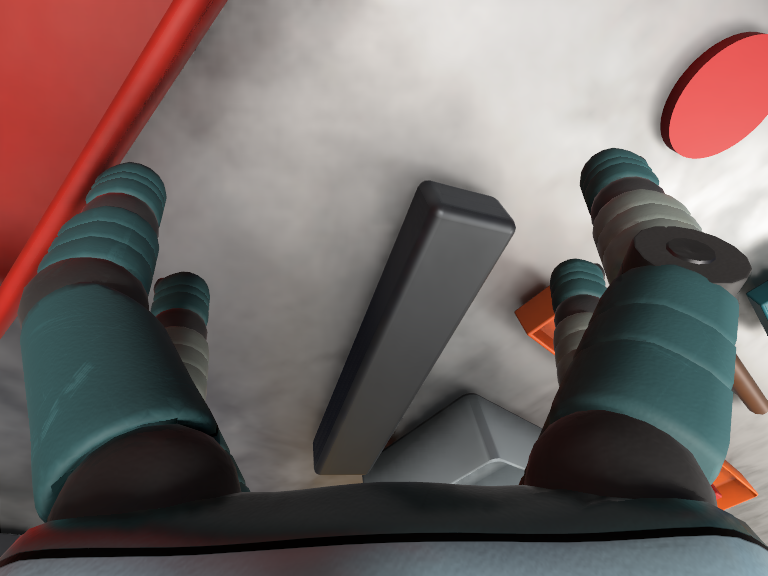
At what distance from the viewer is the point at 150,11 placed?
0.150m

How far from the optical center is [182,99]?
17.4 cm

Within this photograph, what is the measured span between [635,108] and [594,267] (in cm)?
13.3

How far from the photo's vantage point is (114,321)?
6.0cm

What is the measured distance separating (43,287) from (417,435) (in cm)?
32.1

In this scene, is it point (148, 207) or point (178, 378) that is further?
point (148, 207)

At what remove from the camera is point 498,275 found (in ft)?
0.891

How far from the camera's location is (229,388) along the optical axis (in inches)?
11.82

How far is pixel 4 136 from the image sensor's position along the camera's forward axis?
0.168m

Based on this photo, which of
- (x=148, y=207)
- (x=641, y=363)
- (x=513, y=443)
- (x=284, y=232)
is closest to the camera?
(x=641, y=363)

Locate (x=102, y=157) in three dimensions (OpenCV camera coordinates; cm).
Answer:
(-6.9, -3.2, 10.0)

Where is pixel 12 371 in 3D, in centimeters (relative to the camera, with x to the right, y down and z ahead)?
(-23.3, 5.2, 25.6)

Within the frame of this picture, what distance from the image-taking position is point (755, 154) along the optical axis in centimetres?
24.3

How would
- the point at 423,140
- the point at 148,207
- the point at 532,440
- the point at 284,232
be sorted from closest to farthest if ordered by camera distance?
1. the point at 148,207
2. the point at 423,140
3. the point at 284,232
4. the point at 532,440

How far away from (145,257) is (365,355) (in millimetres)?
181

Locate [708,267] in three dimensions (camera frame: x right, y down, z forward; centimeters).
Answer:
(5.3, -0.3, 6.7)

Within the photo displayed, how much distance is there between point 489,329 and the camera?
1.004 ft

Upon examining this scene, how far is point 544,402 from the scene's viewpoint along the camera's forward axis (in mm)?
389

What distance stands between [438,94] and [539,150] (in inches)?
2.59

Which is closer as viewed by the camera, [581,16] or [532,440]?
[581,16]

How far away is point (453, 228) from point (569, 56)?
3.72 inches

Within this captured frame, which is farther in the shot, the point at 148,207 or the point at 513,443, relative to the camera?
the point at 513,443

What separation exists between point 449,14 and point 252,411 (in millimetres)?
292
